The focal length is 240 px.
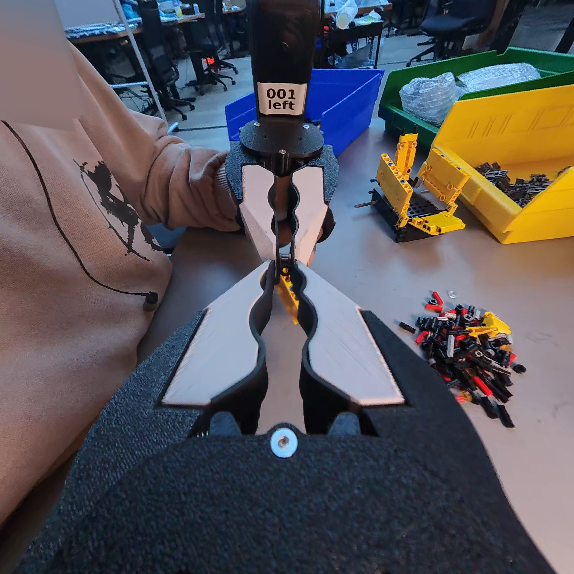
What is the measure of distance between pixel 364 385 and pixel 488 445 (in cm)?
19.1

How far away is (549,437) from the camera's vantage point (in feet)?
0.580

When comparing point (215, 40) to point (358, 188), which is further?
point (215, 40)

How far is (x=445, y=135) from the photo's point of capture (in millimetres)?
374

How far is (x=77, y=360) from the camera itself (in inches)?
7.36

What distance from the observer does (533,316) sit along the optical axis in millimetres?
238

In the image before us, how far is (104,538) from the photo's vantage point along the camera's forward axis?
1.55 inches

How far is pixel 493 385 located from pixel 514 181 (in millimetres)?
356

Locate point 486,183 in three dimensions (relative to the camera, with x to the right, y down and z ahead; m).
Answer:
(0.248, -0.129, 0.300)

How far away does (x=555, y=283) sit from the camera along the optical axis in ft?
0.848

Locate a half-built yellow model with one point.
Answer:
(416,198)

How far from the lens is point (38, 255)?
0.178 metres

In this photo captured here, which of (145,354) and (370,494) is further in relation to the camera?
(145,354)

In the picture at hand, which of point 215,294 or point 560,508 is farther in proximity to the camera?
point 215,294

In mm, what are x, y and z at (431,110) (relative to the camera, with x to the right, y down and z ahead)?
(253, -309, 421)

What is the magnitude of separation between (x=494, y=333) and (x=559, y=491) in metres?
0.110

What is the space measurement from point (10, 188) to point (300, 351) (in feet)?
0.849

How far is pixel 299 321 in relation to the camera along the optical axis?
0.378 ft
